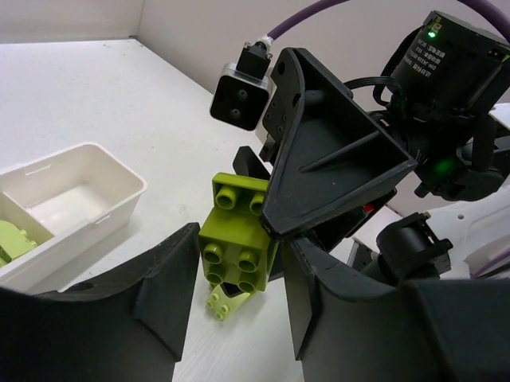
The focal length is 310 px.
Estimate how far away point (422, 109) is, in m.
0.210
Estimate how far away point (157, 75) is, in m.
0.689
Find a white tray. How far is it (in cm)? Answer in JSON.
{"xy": [75, 195], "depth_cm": 38.1}
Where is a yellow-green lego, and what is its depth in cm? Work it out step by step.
Location: (237, 250)
Endpoints: (227, 282), (253, 178)
Apparent size = √((253 - 227)² + (282 - 178)²) = 107 px
Real size ≈ 5.0 cm
Distance = focal length · real size / apparent size = 310 · 5.0 / 107 = 14.5 cm
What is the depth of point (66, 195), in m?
0.376
